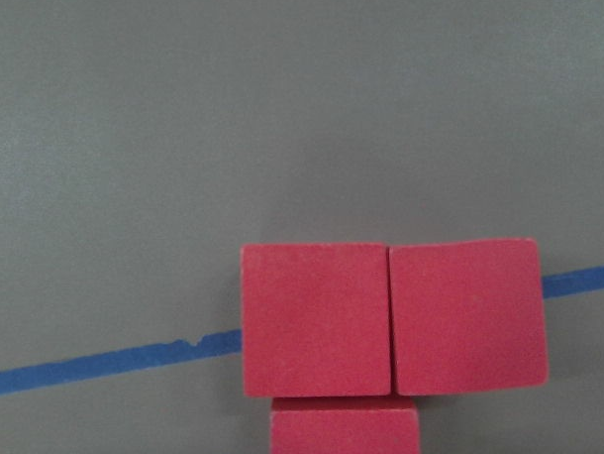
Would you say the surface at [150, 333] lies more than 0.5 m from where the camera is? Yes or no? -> no
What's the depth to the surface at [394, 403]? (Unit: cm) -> 15.6 cm.
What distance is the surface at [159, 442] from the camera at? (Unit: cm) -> Depth: 19.8 cm.
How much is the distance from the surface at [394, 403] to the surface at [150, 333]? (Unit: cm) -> Straight line: 10.8 cm.
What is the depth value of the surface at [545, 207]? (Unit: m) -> Maybe 0.205 m.
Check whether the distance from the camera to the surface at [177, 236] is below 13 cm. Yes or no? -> no
